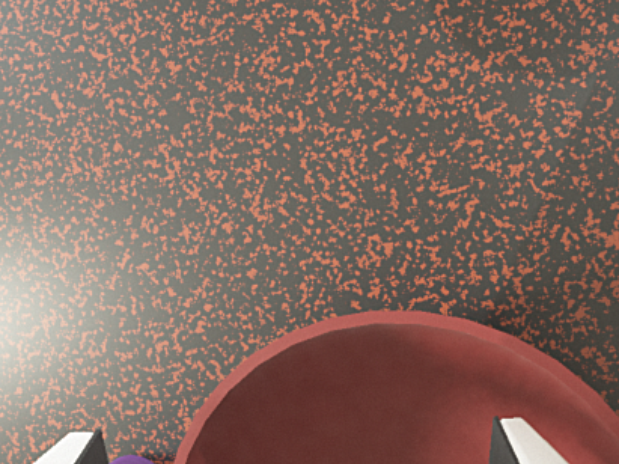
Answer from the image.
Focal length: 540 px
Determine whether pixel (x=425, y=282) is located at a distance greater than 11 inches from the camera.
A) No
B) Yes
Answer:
A)
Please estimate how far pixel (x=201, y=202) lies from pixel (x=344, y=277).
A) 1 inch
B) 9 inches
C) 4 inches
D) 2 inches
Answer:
D)
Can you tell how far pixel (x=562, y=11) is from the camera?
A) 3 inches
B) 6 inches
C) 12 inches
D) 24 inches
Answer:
B)
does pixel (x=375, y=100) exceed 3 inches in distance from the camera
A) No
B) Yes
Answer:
B)
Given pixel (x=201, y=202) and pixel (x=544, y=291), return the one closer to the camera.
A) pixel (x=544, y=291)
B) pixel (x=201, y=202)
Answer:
A)
